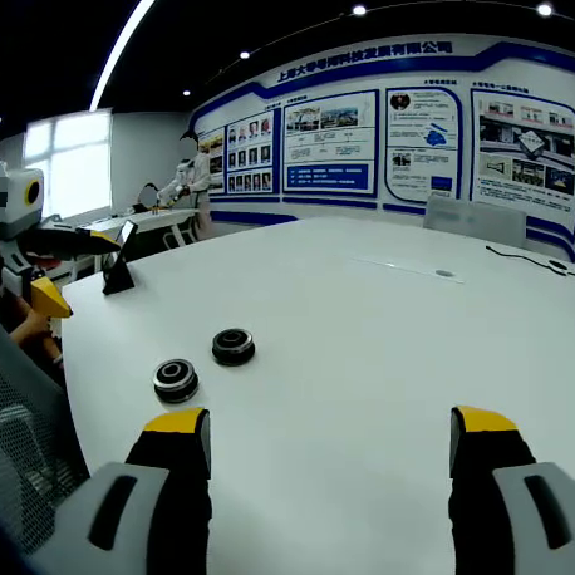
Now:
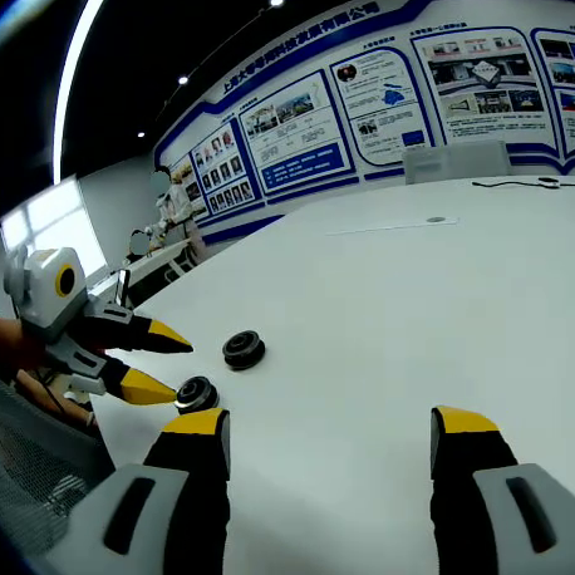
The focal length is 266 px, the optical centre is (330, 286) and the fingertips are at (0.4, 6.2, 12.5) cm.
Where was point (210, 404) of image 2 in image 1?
[190, 391]
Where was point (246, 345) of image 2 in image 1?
[238, 344]
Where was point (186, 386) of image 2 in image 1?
[168, 365]
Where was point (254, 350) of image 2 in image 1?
[244, 351]
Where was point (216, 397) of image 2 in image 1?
[197, 386]
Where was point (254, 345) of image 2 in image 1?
[246, 346]
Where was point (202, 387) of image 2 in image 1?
[185, 372]
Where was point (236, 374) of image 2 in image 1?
[221, 368]
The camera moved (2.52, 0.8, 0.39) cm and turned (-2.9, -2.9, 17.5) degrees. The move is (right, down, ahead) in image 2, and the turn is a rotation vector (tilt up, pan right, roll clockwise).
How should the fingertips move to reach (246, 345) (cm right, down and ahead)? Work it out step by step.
Same point in image 1: (238, 344)
Lens distortion: small
Without the rotation = (238, 344) rotated by (2.9, 2.9, -17.5) degrees = (273, 352)
Shift in x = 273 - 246 = 27 px
Pixels from centre = 273 - 330 = -57 px
Depth = (focal length * move right - pixels from centre * move ahead) / shift = (266 * 2.52 - (-57) * 0.39) / 27 = (670.32 - (-22.23)) / 27 = 692.55 / 27 = 25.6 cm
Right of the camera: about -8.5 cm
Down from the camera: about 6.0 cm
Offset = (right, down, depth) - fingertips = (-8.5, 6.0, 25.6) - (0.4, 6.2, 12.5) = (-8.9, -0.2, 13.1) cm
If I closed now, would that point be between the fingertips? no
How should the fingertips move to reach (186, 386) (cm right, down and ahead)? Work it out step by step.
Same point in image 1: (168, 365)
Lens distortion: too large to triangulate
Depth: about 20.6 cm
Right of the camera: about -13.2 cm
Down from the camera: about 9.1 cm
Offset = (right, down, depth) - fingertips = (-13.2, 9.1, 20.6) - (0.4, 6.2, 12.5) = (-13.6, 2.9, 8.1) cm
If I closed now, would that point be between the fingertips? no
